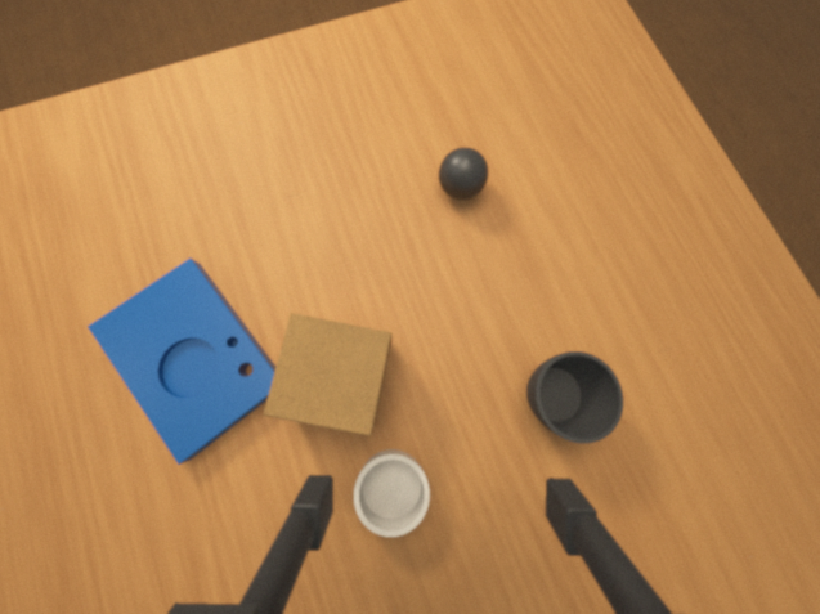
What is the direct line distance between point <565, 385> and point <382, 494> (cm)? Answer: 15.4
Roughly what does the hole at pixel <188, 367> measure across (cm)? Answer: 4.1
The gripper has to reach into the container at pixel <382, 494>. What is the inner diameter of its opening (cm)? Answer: 4.2
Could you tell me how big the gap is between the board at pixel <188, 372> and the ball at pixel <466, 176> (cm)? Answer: 18.5
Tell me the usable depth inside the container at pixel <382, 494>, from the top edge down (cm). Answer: 1.9
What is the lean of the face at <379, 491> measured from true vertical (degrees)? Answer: 90
